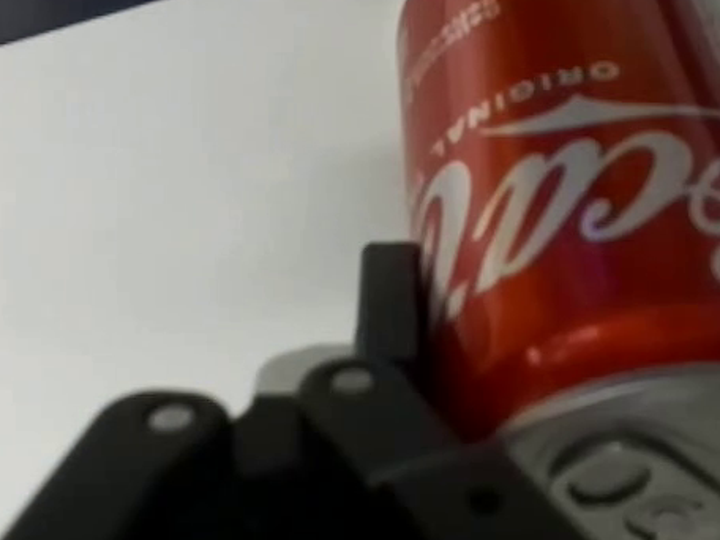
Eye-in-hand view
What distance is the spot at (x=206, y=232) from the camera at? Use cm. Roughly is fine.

About 22 cm

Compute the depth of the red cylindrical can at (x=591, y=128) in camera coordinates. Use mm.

About 144 mm

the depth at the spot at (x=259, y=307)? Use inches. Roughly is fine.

About 9 in

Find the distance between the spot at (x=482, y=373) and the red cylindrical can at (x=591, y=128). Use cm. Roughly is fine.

About 4 cm

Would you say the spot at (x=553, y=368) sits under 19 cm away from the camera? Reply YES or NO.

YES

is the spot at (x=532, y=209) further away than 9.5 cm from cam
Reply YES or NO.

YES

